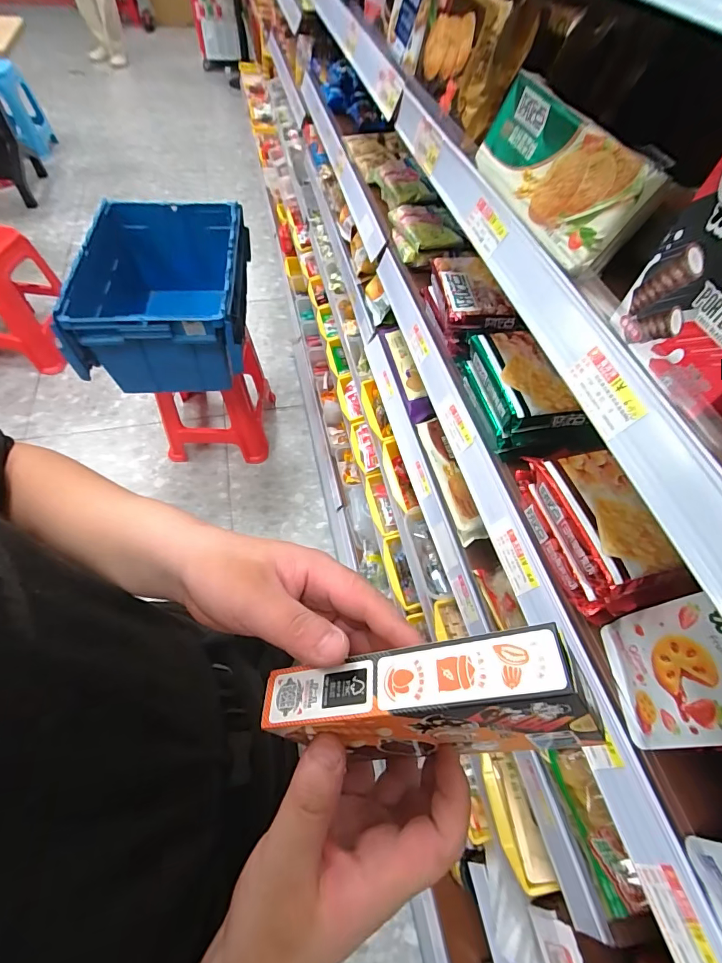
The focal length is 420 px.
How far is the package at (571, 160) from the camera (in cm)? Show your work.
Edge pixels: (491, 124), (636, 232)
True span ≈ 15.3 cm
Span in pixels = sqrt((636 - 491)^2 + (232 - 124)^2) = 181 px
Depth = focal length * true span / span in pixels = 420 * 15.3 / 181 = 35.5 cm
